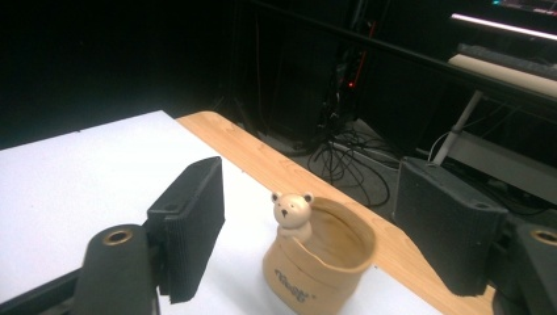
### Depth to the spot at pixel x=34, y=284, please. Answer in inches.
It's roughly 8.7 in from the lens.

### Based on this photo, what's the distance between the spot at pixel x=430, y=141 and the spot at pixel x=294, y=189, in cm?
approx 142.0 cm

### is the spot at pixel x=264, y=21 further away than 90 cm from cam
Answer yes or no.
Yes.

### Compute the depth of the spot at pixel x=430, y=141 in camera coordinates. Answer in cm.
155.5 cm or so.

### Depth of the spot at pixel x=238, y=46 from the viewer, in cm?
121.6 cm or so.

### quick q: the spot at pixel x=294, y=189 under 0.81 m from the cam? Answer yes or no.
Yes.

